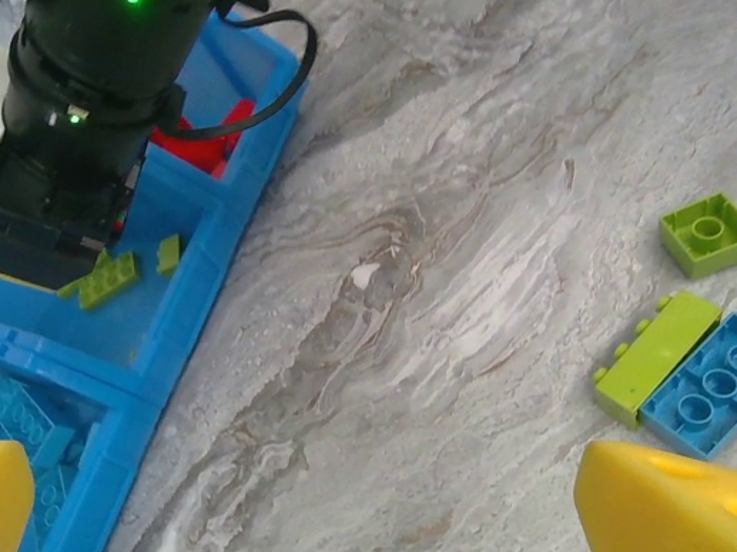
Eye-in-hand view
Tell me, which is farther from the gripper's fingertips: the long lime green brick at [655, 357] or the small square lime green brick at [702, 231]?
small square lime green brick
Do the jaws appear to the right of the light blue brick at [702, 392]? (Y/N)
N
From the light blue brick at [702, 392], is the small square lime green brick at [702, 231] down or up in the frame?
up
